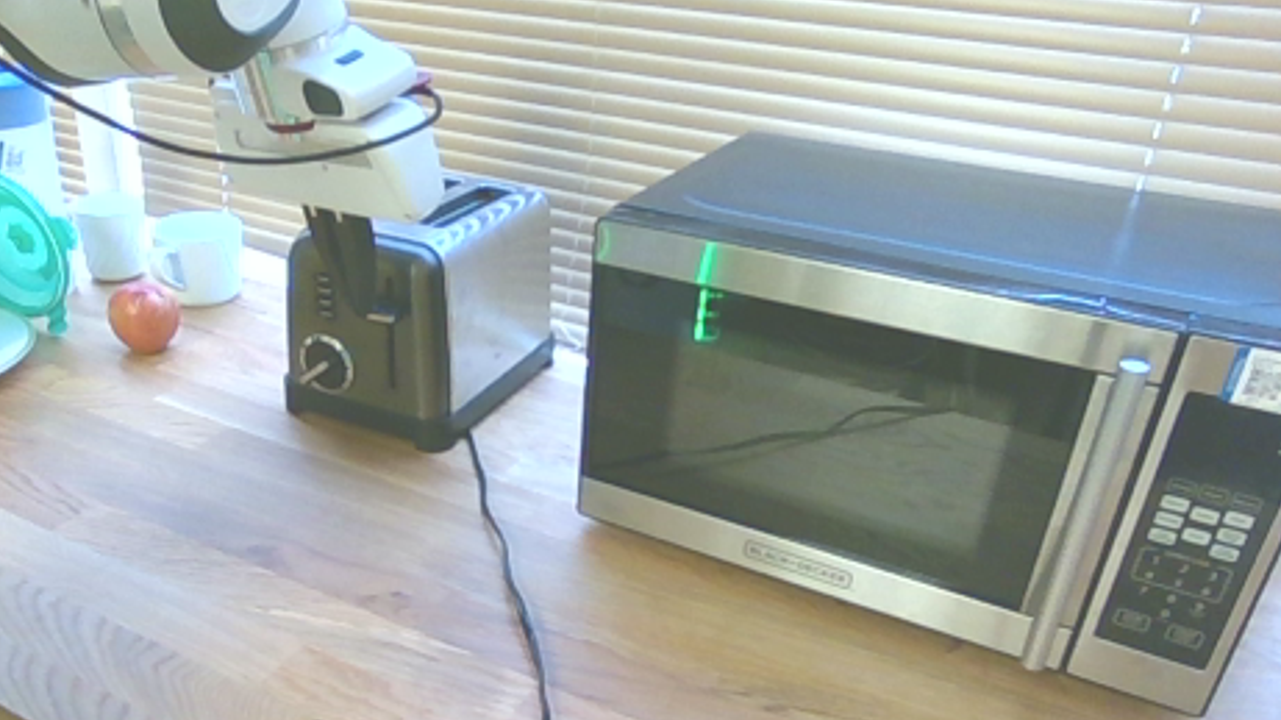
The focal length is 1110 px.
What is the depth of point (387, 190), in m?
0.737
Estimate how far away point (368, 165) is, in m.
0.735
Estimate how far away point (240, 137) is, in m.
0.812
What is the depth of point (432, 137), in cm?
72.4
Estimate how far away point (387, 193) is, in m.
0.738
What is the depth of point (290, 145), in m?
0.781
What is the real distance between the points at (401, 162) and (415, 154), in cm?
1.3
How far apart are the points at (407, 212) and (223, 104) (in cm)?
17.6
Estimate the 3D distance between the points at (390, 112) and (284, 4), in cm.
9.6
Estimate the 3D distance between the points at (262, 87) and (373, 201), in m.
0.101
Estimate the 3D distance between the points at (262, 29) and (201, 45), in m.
0.039
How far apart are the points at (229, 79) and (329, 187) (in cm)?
11.8
